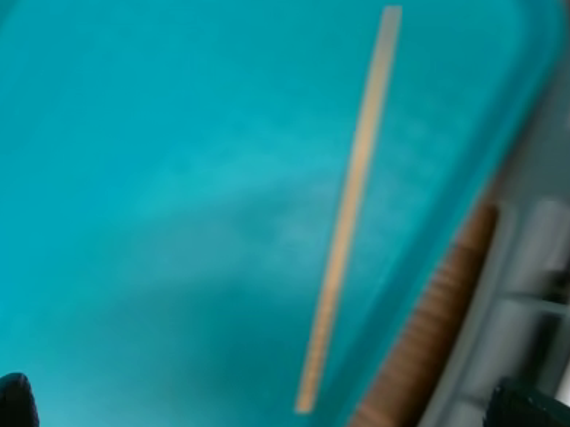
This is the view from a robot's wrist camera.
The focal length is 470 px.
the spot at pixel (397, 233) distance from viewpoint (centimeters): 28.4
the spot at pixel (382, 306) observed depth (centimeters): 27.9
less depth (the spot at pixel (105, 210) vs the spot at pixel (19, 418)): spot at pixel (19, 418)
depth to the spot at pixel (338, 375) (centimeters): 27.6
